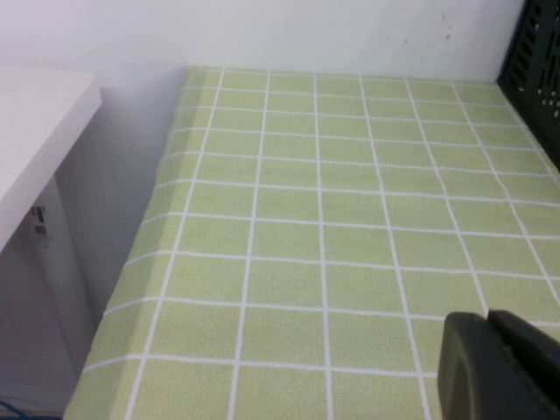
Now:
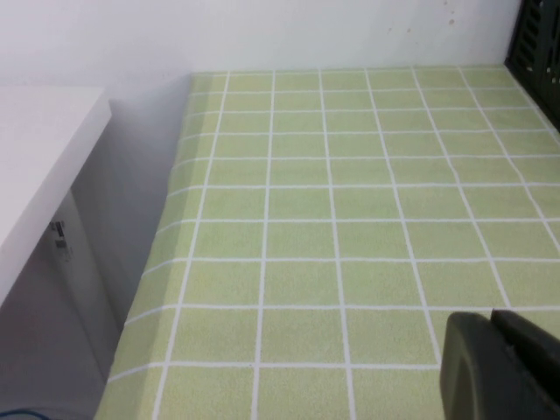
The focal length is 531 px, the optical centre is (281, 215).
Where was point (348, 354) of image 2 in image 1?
[329, 357]
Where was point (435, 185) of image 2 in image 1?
[422, 195]
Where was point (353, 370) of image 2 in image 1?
[333, 373]
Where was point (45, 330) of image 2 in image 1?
[17, 317]
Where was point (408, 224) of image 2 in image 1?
[394, 232]
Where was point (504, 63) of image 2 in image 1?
[496, 81]
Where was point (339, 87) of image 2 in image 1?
[333, 92]
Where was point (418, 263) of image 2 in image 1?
[402, 271]
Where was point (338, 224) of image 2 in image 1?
[325, 227]
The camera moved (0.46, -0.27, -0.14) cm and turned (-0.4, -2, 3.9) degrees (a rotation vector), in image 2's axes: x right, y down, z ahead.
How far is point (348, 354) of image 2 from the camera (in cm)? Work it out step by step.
In image 1: (329, 357)
Lens distortion: small
Corrected for the turn = (329, 357) rotated by (0.4, 2, -3.9) degrees = (357, 349)
Shift in x = 357 - 348 = 9 px, too small to triangulate
Depth by eye ≈ 28.7 cm
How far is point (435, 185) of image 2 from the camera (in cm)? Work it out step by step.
In image 1: (422, 195)
Lens distortion: small
Corrected for the turn = (422, 195) rotated by (0.4, 2, -3.9) degrees = (440, 181)
Shift in x = 440 - 435 = 5 px, too small to triangulate
Depth by eye ≈ 41.4 cm
